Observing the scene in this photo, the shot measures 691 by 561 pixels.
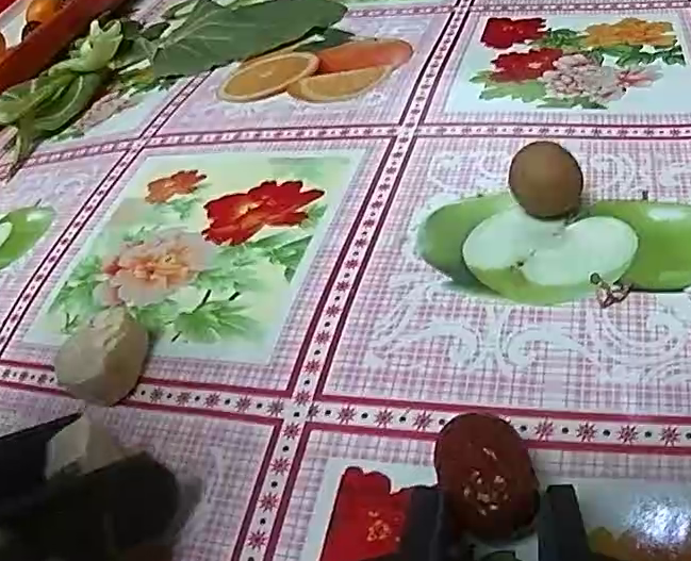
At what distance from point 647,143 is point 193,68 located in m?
0.22

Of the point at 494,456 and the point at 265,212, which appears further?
the point at 265,212

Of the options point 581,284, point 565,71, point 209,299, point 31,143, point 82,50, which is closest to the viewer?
point 581,284

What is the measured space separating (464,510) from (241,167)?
15.3 cm

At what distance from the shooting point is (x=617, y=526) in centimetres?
10.7

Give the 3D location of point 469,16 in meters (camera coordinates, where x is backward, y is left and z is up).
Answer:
(-0.289, -0.053, 0.126)

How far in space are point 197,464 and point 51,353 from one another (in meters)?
0.07

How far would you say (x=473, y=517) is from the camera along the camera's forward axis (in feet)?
0.37

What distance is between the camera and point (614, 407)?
12.6cm

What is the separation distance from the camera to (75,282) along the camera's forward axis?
20.5cm

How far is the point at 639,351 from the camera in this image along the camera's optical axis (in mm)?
133

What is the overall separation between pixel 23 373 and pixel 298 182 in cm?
10.6

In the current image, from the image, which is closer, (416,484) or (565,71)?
(416,484)

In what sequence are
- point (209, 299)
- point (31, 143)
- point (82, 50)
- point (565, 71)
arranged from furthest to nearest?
point (82, 50) > point (31, 143) > point (565, 71) > point (209, 299)

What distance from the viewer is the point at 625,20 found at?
0.837 ft

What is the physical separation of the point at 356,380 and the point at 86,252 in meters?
0.12

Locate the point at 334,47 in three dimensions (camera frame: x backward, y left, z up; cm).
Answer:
(-28.8, 0.8, 10.6)

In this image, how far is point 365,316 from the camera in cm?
16.3

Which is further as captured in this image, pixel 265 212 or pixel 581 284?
pixel 265 212

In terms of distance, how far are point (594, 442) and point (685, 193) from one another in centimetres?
8.7

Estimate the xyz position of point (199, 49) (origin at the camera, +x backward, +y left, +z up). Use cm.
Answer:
(-31.9, 7.9, 11.8)

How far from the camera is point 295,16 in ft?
1.07

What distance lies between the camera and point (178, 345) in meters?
0.17
